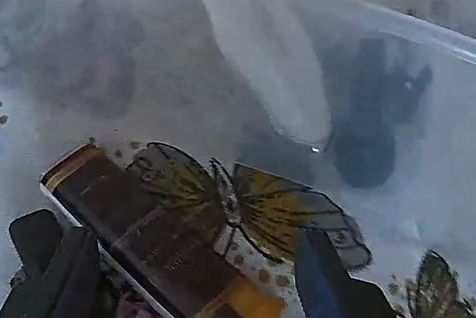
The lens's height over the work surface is 0.126 metres.
